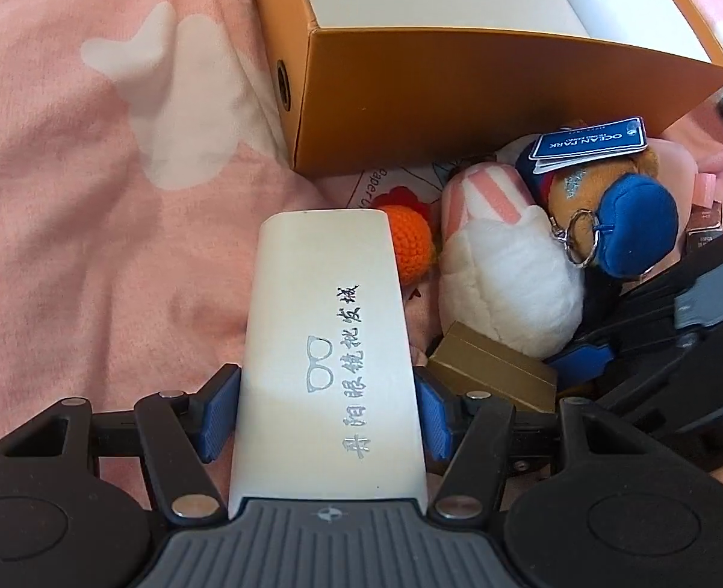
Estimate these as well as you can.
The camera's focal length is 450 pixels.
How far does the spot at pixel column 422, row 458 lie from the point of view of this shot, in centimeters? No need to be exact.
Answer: roughly 12 centimeters
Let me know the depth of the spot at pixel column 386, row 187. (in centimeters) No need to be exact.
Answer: roughly 26 centimeters
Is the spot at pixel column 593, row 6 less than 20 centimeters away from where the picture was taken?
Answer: no
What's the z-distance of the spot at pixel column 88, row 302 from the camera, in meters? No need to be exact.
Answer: roughly 0.14 meters
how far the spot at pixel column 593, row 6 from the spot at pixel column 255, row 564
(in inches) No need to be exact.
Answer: roughly 18 inches
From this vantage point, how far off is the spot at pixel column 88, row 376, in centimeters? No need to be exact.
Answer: roughly 13 centimeters
